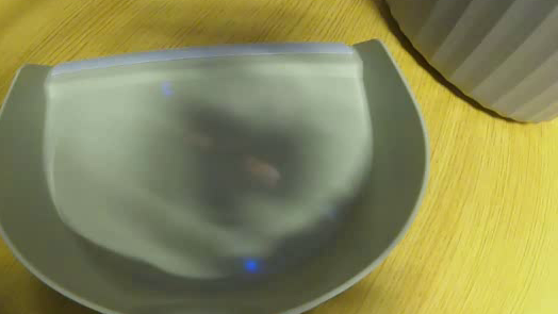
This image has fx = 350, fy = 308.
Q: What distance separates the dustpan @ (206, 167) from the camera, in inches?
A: 6.4 inches
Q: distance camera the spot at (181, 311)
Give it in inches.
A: 4.3 inches
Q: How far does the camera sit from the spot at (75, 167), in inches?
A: 6.1 inches
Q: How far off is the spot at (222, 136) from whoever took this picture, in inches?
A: 6.7 inches
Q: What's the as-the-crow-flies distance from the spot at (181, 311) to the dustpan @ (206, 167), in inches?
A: 3.1 inches
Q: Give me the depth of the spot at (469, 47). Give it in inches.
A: 6.2 inches
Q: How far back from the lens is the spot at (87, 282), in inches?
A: 4.5 inches
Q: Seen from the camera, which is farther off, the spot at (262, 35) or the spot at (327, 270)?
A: The spot at (262, 35)
